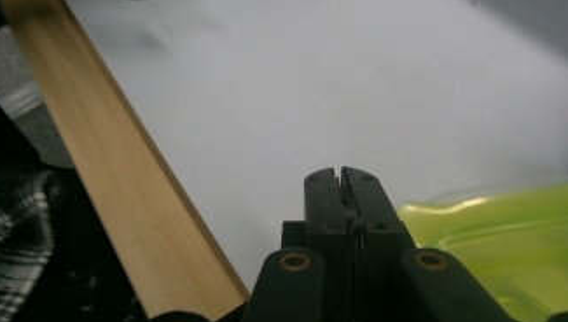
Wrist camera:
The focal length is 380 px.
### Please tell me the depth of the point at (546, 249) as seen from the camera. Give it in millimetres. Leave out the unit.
145

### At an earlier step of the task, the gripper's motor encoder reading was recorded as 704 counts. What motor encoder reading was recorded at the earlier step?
704 counts.

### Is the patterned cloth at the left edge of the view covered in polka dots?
No, the cloth at the left edge has a plaid pattern.

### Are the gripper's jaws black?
Yes, they are black.

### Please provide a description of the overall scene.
A dark gripper extends over a pale, mostly empty surface bordered on the left by a wooden strip. A shiny yellow-green plastic object is partly visible at the lower right. Dark and plaid fabric can be seen beyond the wooden strip.

